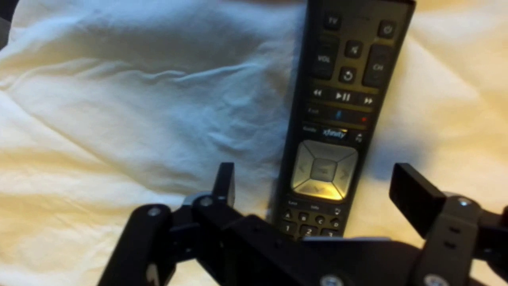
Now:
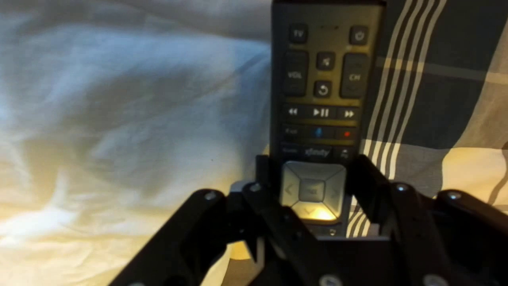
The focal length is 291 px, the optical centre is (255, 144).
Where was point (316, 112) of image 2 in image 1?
moved
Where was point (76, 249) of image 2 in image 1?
out of view
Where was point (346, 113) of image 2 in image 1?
moved
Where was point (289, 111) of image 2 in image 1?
moved
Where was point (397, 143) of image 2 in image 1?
out of view
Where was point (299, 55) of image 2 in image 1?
moved
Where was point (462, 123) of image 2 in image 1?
out of view
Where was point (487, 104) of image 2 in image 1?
out of view
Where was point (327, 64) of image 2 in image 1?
moved
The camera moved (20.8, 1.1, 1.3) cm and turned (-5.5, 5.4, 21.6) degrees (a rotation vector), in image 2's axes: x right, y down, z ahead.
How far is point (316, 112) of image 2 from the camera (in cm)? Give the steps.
Match in image 1: it moved, so can't triangulate
Estimated depth ≈ 14.1 cm
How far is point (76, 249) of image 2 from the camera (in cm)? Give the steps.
Match in image 1: out of view, so can't triangulate
Estimated depth ≈ 22.3 cm
